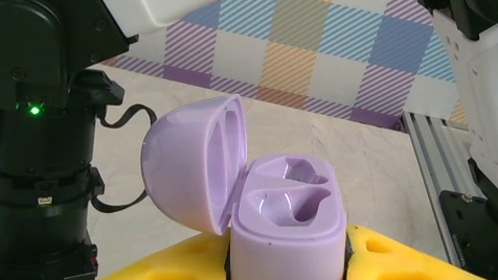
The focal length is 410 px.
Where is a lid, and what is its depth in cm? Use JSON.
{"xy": [196, 148], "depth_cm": 7.6}
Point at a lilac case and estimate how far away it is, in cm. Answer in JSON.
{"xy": [281, 204], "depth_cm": 7.9}
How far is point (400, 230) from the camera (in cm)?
48.1
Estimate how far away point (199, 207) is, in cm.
7.7
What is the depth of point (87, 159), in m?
0.251
